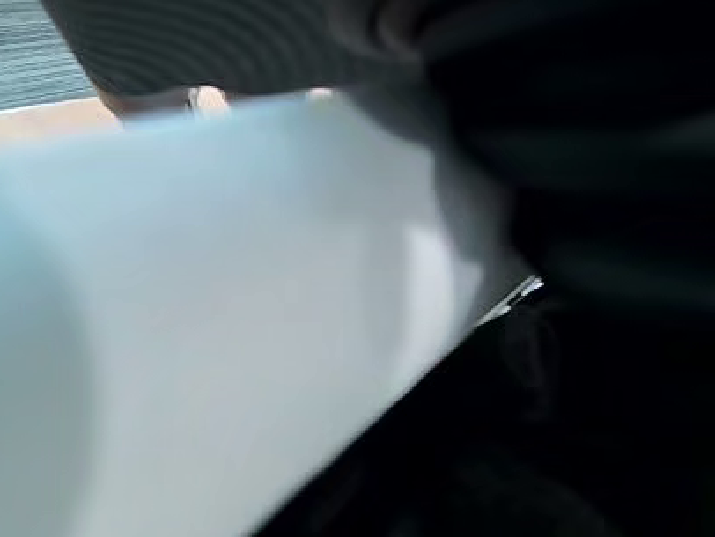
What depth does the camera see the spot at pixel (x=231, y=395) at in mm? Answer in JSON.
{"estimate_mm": 61}
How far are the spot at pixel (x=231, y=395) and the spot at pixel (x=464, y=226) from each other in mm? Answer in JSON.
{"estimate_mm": 38}
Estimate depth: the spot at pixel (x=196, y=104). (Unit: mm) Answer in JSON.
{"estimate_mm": 99}
